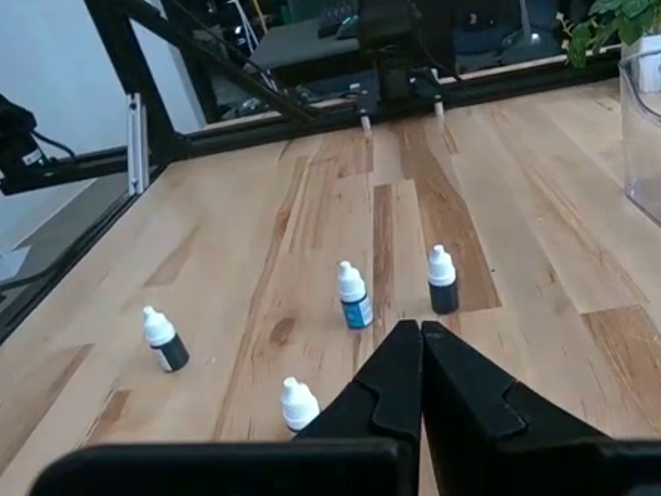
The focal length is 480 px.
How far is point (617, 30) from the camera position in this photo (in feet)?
2.00

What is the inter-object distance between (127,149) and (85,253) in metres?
0.27

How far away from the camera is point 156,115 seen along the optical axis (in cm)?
72.8

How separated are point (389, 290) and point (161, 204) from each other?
0.38m

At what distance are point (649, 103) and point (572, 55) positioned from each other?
1.174ft

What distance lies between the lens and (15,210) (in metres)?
2.73

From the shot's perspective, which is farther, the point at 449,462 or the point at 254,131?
the point at 254,131

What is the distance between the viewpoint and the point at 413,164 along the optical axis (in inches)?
21.84

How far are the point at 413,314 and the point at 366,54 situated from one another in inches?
17.68

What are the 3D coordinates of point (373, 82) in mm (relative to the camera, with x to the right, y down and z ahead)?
(71, -267, 787)

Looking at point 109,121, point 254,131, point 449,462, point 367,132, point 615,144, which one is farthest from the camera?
point 109,121

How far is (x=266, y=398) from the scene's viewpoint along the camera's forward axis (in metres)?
0.30

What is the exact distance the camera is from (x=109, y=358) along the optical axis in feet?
1.23

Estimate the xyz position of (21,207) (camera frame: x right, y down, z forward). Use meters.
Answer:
(-1.673, -0.221, 2.773)

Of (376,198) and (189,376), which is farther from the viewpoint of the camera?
(376,198)

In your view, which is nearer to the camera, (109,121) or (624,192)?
(624,192)

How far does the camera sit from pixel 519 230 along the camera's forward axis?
1.273 ft

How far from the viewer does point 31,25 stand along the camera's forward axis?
2538mm

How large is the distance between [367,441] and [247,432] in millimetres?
264

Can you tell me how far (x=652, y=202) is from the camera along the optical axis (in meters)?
0.36

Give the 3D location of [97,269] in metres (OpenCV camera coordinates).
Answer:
(-0.234, 0.022, 0.508)

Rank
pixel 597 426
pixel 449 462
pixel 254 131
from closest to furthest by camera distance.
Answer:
pixel 449 462
pixel 597 426
pixel 254 131

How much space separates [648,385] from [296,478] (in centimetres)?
26.8
